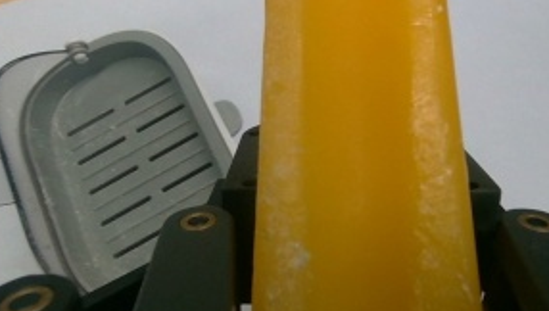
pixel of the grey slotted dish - (118, 143)
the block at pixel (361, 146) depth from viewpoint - 7.1 centimetres
